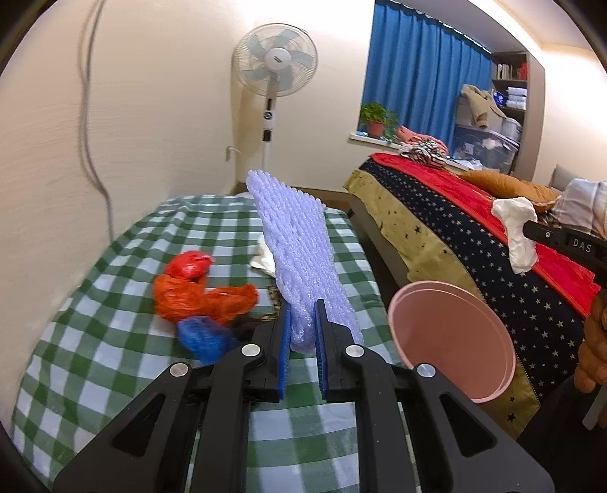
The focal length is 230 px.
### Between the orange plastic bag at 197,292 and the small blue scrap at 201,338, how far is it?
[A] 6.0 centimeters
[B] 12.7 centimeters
[A]

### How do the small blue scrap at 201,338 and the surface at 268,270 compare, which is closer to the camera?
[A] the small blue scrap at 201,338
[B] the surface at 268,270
[A]

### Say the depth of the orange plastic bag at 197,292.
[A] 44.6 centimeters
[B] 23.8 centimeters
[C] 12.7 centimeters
[B]

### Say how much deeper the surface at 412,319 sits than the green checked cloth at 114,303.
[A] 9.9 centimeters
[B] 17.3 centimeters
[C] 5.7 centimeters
[B]

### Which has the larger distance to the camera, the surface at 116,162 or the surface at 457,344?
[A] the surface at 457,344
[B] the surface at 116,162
[A]

